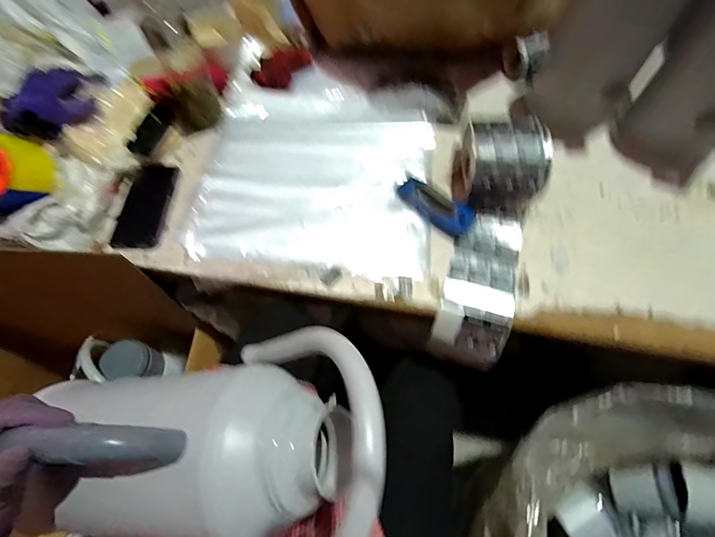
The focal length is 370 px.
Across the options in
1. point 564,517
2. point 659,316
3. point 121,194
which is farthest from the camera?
point 121,194

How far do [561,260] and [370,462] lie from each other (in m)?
0.475

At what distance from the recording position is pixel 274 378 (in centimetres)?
33.6

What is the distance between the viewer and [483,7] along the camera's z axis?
621 millimetres

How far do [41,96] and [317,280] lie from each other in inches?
22.42

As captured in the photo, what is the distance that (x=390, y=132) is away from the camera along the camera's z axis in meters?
0.677

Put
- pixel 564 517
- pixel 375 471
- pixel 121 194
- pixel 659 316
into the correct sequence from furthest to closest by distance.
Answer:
1. pixel 121 194
2. pixel 564 517
3. pixel 659 316
4. pixel 375 471

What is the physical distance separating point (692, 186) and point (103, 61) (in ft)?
4.047

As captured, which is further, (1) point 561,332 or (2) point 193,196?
(2) point 193,196

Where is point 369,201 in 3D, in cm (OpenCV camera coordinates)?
(1.9, -11.1, 61.5)

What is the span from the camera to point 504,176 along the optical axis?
1.811 ft

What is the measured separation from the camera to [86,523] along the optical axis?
344 millimetres

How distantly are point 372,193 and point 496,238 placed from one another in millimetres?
214

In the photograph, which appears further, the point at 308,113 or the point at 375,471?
the point at 308,113

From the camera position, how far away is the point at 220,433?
0.963 ft

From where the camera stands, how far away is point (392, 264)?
56.9 cm

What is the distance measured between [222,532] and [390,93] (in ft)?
2.297

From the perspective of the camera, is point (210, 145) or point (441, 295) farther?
point (210, 145)

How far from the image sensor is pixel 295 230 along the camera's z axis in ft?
1.981

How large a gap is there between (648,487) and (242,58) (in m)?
1.064

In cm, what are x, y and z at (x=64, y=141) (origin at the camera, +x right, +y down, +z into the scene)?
(-51.3, -22.2, 64.9)

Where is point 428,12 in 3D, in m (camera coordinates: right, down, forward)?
(0.118, -0.422, 0.611)

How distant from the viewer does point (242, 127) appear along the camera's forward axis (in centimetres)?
69.9
